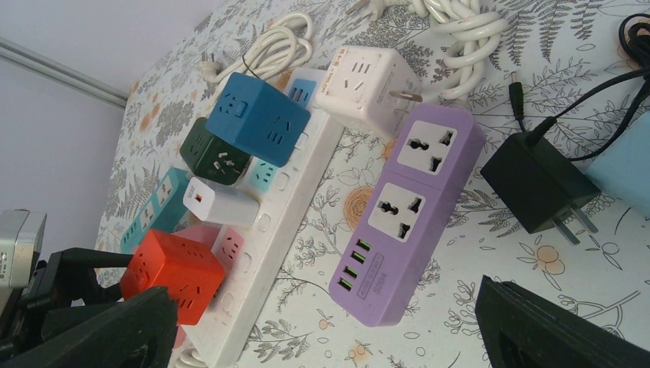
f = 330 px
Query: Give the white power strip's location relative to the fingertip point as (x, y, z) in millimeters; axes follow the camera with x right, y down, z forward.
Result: (-103, 106, 210)
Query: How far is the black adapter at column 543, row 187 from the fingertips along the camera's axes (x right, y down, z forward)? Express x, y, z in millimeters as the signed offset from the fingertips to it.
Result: (114, -34, 79)
